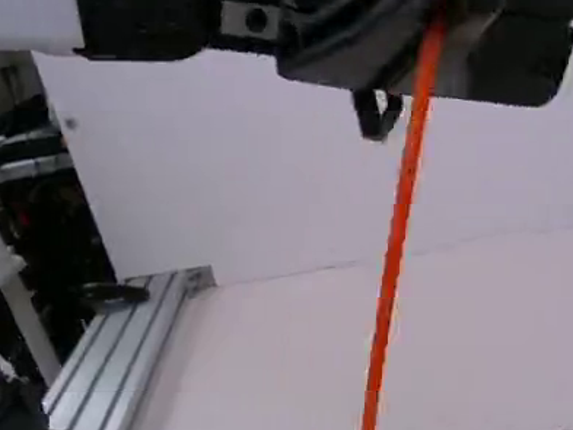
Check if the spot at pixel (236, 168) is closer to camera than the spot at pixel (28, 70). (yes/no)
yes
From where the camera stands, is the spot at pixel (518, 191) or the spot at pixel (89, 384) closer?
the spot at pixel (89, 384)
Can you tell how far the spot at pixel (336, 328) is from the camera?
about 733 millimeters
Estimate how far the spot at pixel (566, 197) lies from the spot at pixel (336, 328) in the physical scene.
about 394 millimeters
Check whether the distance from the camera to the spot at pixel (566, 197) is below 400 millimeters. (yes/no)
no
